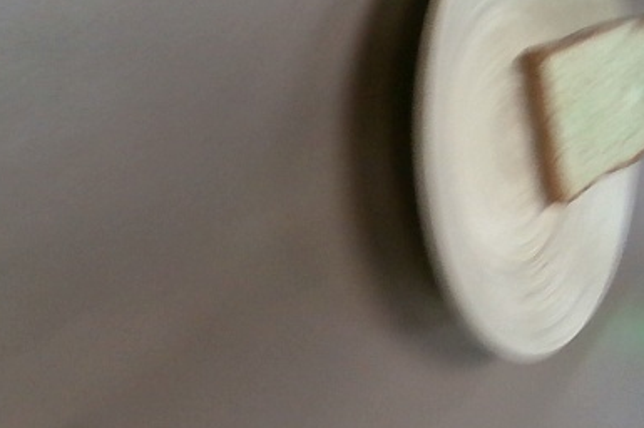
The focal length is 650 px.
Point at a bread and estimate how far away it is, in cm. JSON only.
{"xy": [598, 82], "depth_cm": 45.6}
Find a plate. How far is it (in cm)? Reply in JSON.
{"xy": [522, 263], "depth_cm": 42.9}
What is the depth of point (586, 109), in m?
0.45
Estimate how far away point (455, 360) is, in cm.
42.9
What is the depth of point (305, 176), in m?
0.33
